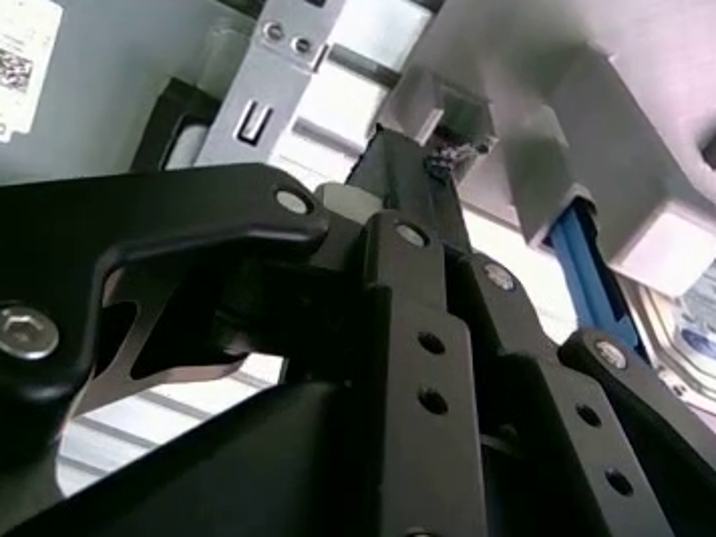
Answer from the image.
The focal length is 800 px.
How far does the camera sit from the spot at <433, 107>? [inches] About 12.6 inches
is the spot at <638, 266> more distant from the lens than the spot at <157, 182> Yes
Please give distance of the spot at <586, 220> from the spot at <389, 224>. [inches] About 9.2 inches
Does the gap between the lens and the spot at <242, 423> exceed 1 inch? Yes
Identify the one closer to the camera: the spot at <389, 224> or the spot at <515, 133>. The spot at <389, 224>
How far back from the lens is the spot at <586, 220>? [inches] About 13.2 inches
